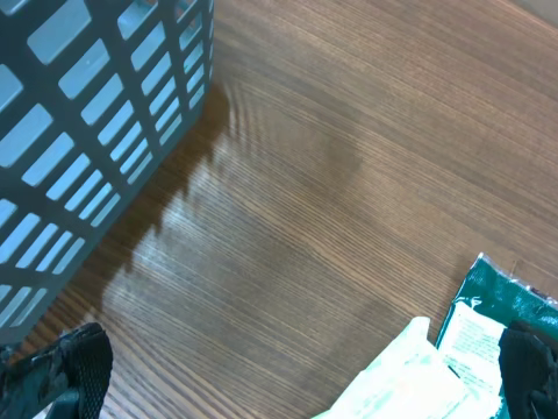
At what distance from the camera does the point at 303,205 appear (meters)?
Depth: 0.326 m.
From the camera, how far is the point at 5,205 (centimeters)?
Approximately 17.2 cm.
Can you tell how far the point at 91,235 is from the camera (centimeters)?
About 27.2 cm.
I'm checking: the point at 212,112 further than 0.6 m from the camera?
no
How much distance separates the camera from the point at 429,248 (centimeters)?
32.0 cm from the camera.
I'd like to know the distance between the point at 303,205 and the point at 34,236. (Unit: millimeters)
Just about 193 mm.
